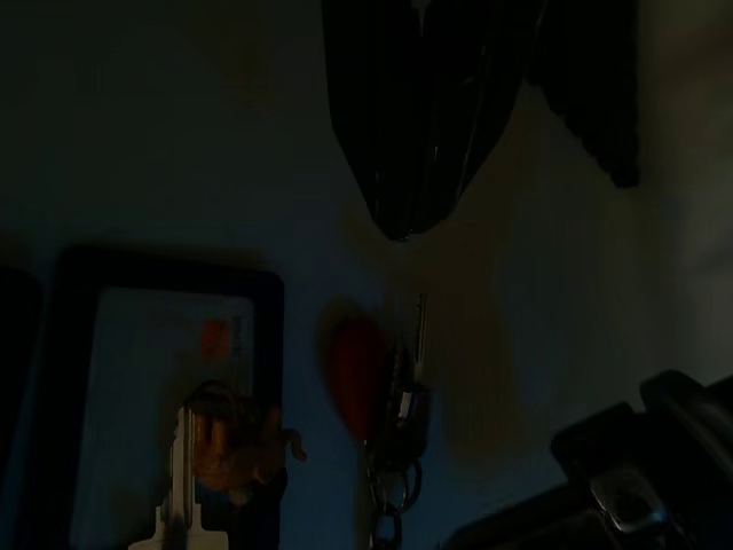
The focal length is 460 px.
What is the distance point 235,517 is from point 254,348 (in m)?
0.054

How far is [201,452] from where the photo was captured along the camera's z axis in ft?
0.441

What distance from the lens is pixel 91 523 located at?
0.406 feet

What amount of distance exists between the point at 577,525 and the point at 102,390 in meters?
0.146

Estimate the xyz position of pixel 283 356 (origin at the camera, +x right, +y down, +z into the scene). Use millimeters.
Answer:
(-32, 28, 172)

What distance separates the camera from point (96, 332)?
13.4cm

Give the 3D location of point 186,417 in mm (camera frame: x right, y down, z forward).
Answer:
(-55, 41, 137)

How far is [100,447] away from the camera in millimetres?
129

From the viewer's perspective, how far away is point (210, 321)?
156 millimetres

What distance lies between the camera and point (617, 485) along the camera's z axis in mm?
135

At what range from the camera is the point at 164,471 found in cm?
13.7

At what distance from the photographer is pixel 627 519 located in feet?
0.429

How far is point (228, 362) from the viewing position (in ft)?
0.510

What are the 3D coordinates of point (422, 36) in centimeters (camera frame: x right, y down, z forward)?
(0.8, -3.8, 7.0)
